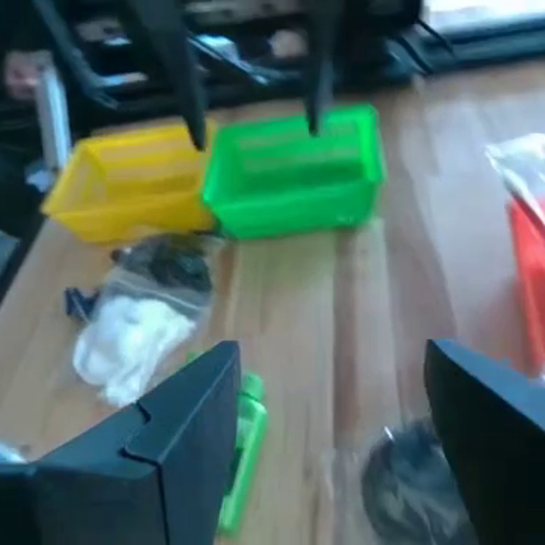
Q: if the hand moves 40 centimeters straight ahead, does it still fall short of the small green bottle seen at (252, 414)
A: no
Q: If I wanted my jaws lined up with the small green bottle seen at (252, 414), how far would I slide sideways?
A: 3.8 centimeters to the left
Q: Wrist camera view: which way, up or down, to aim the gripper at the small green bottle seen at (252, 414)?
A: down
